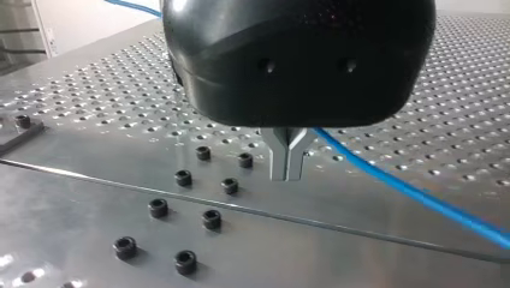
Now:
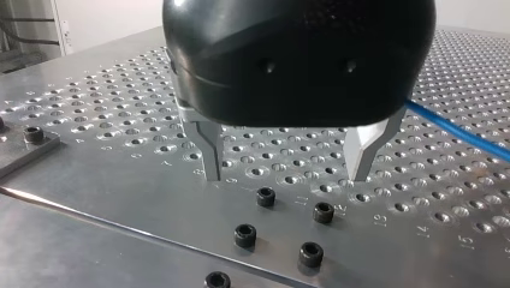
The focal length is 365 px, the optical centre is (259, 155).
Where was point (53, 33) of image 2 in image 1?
[39, 42]
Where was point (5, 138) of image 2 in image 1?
[1, 125]
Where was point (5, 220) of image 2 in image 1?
[5, 179]
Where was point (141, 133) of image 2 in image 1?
[109, 116]
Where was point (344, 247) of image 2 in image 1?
[256, 181]
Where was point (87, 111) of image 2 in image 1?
[65, 102]
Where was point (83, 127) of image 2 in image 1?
[63, 114]
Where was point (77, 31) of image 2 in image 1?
[62, 38]
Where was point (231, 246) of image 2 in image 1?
[172, 185]
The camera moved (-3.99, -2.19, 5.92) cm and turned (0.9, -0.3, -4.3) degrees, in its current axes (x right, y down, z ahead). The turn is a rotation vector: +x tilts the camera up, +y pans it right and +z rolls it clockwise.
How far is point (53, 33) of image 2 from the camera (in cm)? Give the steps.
In image 1: (39, 42)
Lens distortion: small
With the camera's turn undone = (39, 42) rotated by (-0.9, 0.3, 4.3) degrees = (51, 33)
Disparity in x = 51 − 53 = -2 px, too small to triangulate
Depth by eye ≈ 182.5 cm
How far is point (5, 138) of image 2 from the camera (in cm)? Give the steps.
In image 1: (1, 125)
Lens distortion: small
With the camera's turn undone = (1, 125) rotated by (-0.9, 0.3, 4.3) degrees = (7, 112)
Disparity in y = 112 − 138 = -26 px
Pixels from centre = 112 − 155 = -43 px
Depth = (focal length × move down − pixels from centre × move ahead) / disparity = (365 × (-2.19) − (-43) × 5.92) / (-26) = (-799.35 − (-254.56)) / (-26) = -544.79 / (-26) = 21.0 cm
